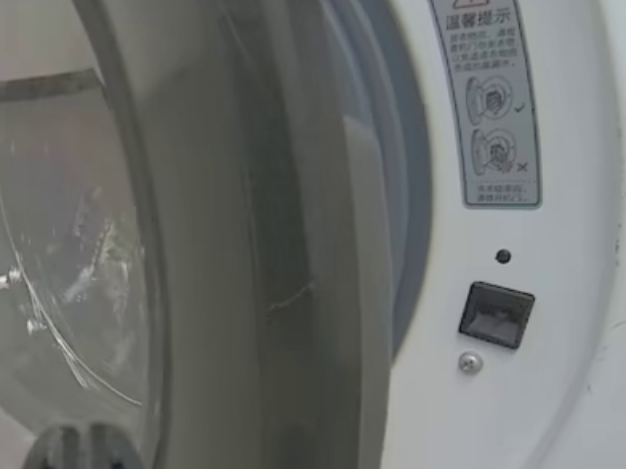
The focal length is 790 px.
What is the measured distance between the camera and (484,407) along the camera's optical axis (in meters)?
0.331

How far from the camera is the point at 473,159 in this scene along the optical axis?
0.307 metres

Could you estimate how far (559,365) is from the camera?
1.025 feet

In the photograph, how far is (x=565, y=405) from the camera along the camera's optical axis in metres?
0.311

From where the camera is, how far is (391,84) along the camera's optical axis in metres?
0.310

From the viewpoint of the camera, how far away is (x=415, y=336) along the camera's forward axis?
0.336 m

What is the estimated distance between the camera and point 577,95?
0.286 m

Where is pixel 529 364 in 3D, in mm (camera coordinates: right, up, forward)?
(75, -48, 319)

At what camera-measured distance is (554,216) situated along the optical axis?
302 millimetres

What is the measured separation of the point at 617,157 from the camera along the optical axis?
0.923ft
